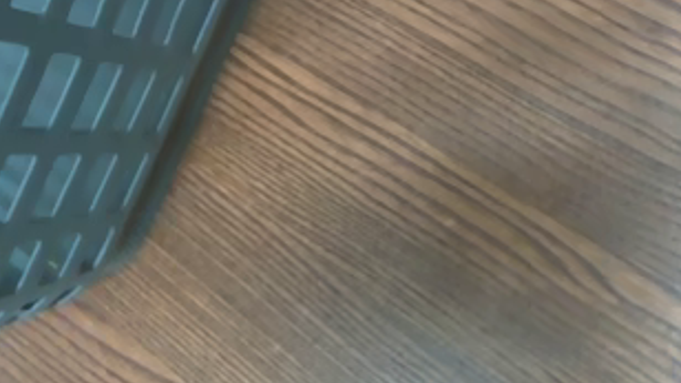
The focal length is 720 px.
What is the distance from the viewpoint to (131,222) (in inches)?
13.35

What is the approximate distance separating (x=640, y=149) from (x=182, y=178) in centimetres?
21.2

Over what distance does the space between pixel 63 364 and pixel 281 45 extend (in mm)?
203

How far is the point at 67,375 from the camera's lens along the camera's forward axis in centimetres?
38.5

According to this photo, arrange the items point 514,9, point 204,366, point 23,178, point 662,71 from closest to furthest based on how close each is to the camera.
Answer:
point 23,178 → point 662,71 → point 514,9 → point 204,366

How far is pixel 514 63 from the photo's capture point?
11.70 inches

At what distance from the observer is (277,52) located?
0.339 meters

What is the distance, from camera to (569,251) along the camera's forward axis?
28.9cm

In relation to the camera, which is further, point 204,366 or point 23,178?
point 204,366

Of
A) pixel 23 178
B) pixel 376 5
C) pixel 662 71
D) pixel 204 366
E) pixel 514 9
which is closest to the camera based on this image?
pixel 23 178

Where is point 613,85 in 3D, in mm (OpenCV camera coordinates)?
(111, -43, 282)

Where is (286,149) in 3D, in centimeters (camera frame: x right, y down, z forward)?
(-2.5, -2.0, 33.7)

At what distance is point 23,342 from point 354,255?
19.6cm

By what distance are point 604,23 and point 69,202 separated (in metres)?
0.221

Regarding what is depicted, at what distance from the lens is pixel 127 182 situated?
0.311m

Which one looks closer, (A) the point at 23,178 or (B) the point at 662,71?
(A) the point at 23,178

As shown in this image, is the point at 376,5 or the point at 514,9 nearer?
the point at 514,9

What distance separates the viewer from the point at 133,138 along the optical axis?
0.968 feet

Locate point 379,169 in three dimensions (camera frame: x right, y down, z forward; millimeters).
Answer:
(18, -10, 320)

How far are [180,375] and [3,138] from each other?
17.1 cm

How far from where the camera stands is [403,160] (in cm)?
31.6

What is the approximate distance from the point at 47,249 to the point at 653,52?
24.8cm

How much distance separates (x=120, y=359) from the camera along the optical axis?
373 mm
